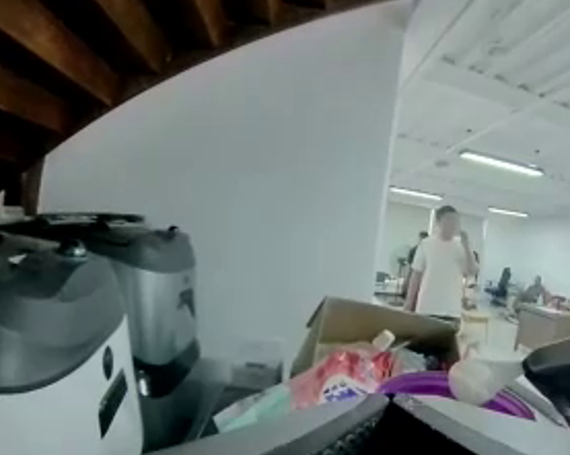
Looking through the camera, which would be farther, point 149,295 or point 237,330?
point 237,330

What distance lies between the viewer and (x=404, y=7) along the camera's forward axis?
1453 millimetres

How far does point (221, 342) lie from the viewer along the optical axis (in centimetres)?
151.4

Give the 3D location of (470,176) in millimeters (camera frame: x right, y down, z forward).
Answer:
(2609, -786, 3902)

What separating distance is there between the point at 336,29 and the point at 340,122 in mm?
501

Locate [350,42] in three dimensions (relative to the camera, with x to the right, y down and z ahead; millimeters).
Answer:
(288, -961, 1463)

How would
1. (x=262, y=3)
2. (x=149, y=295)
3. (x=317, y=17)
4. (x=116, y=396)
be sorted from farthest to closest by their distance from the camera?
(x=317, y=17) → (x=262, y=3) → (x=149, y=295) → (x=116, y=396)

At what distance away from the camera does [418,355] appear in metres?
1.025

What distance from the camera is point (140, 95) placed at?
4.806 ft

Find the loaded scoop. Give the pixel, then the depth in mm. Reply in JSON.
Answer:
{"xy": [480, 375], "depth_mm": 217}

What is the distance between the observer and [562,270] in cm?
401.0

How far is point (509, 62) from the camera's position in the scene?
1742mm

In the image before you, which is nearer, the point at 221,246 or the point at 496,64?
the point at 221,246

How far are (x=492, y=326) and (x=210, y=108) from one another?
4911 mm

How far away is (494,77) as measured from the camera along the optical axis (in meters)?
1.991

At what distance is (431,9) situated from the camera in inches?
50.88

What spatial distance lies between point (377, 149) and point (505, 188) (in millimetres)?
3720

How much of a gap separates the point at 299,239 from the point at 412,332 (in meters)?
0.681
